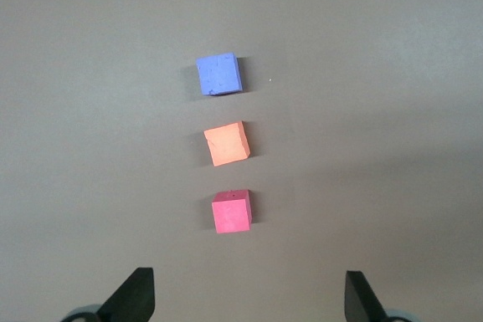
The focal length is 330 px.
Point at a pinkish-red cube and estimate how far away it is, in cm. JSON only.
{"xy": [231, 212], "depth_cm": 57.1}
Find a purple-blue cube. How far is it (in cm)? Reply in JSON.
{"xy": [220, 74], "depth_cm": 52.3}
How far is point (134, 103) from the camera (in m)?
0.589
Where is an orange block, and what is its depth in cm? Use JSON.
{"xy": [228, 143], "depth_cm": 54.1}
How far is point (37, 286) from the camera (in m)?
0.666
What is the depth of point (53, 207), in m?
0.630
